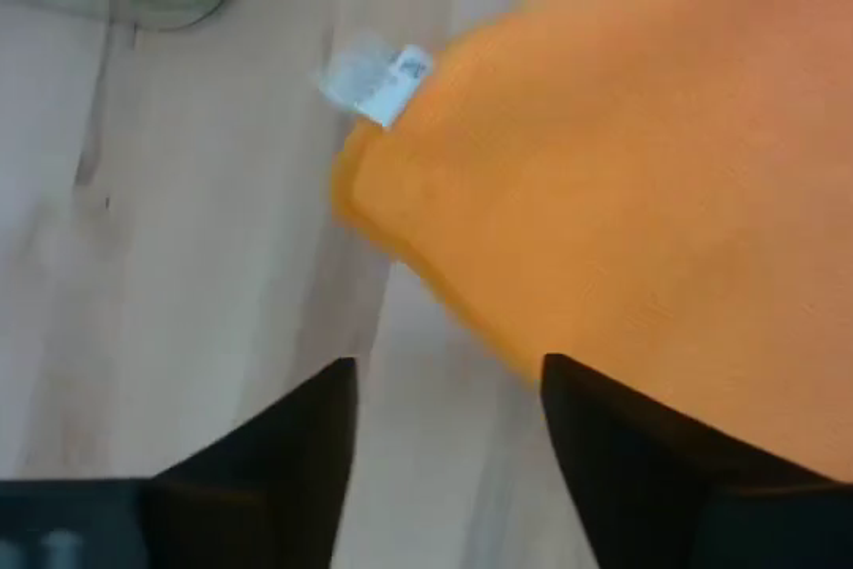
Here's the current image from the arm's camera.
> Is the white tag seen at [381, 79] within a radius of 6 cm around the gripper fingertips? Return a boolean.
false
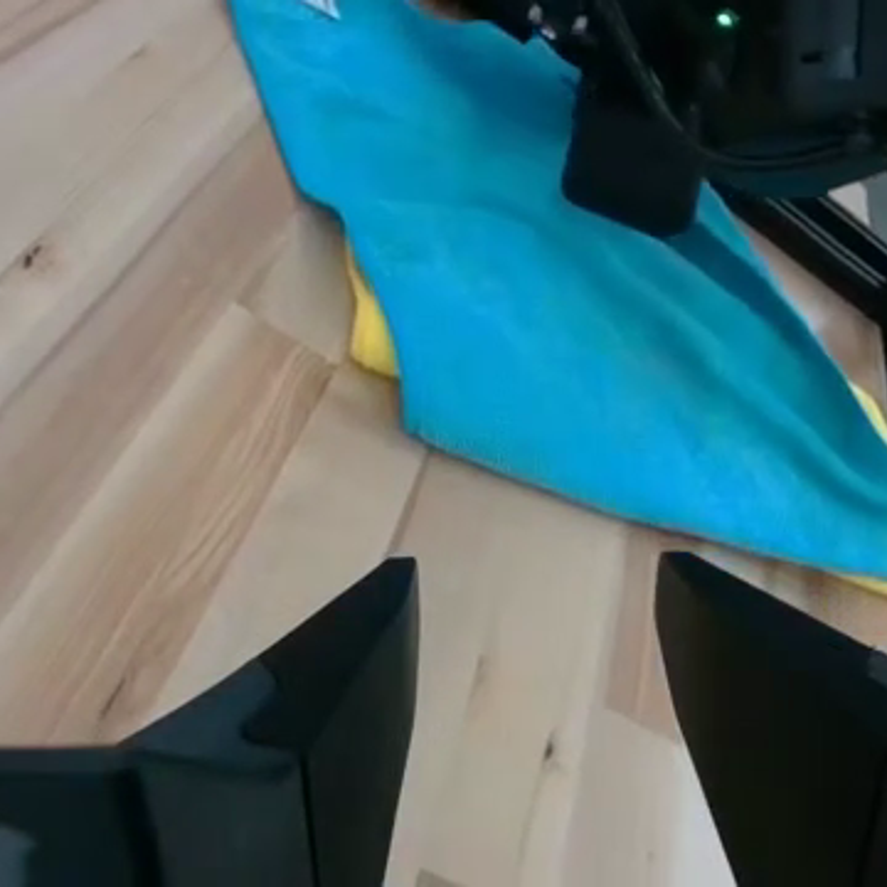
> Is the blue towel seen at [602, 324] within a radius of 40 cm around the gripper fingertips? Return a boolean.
true
